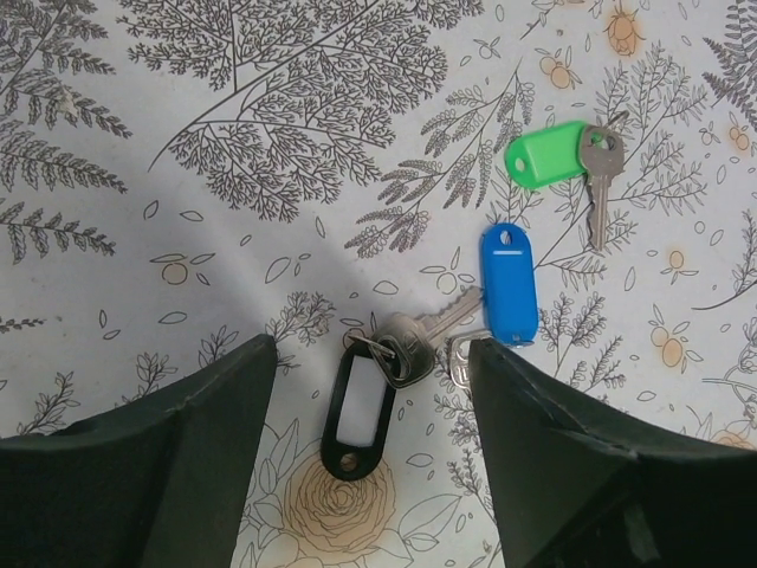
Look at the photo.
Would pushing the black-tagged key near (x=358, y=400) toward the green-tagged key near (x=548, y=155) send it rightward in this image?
yes
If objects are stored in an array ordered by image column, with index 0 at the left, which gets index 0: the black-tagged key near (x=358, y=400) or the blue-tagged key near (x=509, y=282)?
the black-tagged key
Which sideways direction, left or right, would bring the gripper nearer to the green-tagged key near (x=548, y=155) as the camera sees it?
right
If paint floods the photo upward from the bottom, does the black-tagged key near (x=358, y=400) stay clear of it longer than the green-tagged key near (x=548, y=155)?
no
